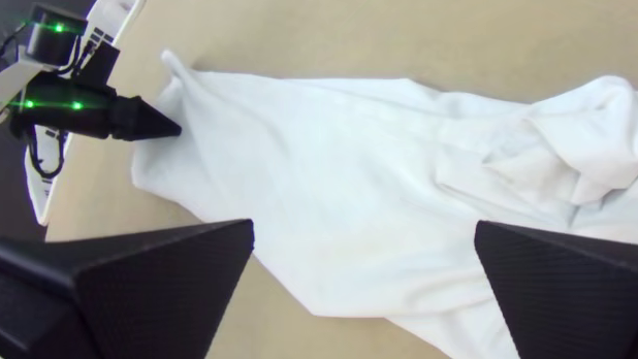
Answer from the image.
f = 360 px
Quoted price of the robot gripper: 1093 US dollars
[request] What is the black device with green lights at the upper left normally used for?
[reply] It looks like a robot gripper, which is used for grasping and moving objects.
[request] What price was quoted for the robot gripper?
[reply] The quoted price was 1093 US dollars.
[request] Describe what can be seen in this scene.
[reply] A white piece of fabric, possibly a shirt, lies spread across a beige surface, with its right end bunched up. A black robotic device with green lights reaches in from the upper left, touching or close to the fabric. Two dark gripper fingers show at the bottom of the view.
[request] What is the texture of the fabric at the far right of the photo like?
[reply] Wrinkled and folded
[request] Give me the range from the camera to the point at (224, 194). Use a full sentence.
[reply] The depth at the point at (224, 194) is 36.3 cm.
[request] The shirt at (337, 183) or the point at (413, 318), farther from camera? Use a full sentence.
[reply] Given the shirt at (337, 183) and the point at (413, 318), the farther one from the lens is the shirt at (337, 183).
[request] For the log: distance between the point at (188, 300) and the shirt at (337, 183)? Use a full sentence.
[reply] From the point at (188, 300) to the shirt at (337, 183) it is 23.0 cm.
